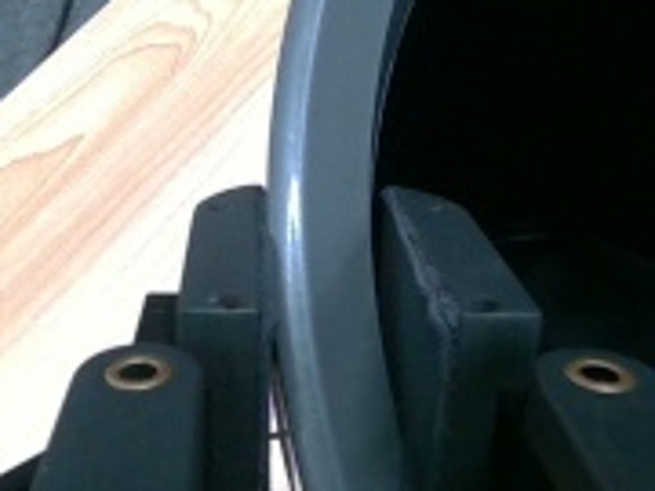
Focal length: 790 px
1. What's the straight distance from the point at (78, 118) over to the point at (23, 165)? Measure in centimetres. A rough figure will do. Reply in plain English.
The real-world distance between the point at (78, 118) and the point at (23, 165) is approximately 4 cm.
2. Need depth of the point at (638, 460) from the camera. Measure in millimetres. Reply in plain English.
Along the camera's viewing axis, the point at (638, 460) is 65 mm out.
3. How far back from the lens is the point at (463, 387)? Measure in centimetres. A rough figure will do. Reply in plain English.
The point at (463, 387) has a depth from the camera of 8 cm.
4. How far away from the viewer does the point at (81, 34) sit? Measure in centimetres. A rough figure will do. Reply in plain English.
From the viewpoint of this photo, the point at (81, 34) is 42 cm away.
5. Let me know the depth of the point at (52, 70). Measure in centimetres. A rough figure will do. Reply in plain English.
Relative to the camera, the point at (52, 70) sits at a depth of 41 cm.
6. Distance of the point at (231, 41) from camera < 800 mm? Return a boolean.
true
